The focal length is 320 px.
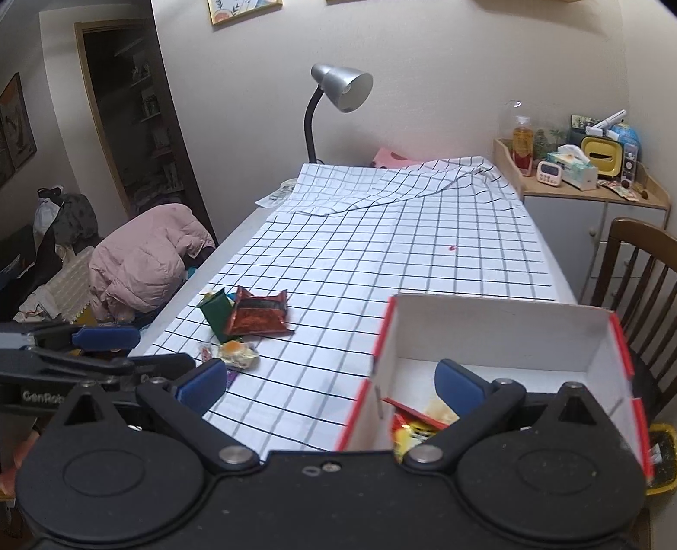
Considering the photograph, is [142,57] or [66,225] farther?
[142,57]

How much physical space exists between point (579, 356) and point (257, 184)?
1.29 meters

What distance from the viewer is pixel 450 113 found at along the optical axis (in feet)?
3.22

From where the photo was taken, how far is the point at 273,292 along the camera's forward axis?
604mm

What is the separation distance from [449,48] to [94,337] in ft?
3.89

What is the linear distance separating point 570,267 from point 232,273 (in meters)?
0.99

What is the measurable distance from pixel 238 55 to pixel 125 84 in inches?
103.73

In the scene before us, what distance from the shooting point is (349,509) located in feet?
0.14

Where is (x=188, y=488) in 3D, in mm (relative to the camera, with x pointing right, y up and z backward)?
(-26, -36, -42)

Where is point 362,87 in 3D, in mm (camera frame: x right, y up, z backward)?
(69, 529, -795)

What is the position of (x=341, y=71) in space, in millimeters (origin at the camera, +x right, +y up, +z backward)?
(10, 566, -770)

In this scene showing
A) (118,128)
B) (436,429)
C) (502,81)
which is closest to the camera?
(436,429)

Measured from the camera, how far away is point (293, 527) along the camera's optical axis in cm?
3.8

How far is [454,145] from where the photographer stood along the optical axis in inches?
41.18

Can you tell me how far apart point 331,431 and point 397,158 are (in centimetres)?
101.2

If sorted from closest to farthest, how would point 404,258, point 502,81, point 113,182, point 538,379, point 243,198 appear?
1. point 538,379
2. point 404,258
3. point 502,81
4. point 243,198
5. point 113,182

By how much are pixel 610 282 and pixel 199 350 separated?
1096mm

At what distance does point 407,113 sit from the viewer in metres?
1.02

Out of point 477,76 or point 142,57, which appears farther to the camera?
point 142,57

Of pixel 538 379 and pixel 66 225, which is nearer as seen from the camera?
pixel 538 379

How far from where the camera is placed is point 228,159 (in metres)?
1.27

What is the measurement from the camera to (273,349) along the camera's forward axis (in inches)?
18.85

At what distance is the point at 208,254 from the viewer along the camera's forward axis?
1.28m
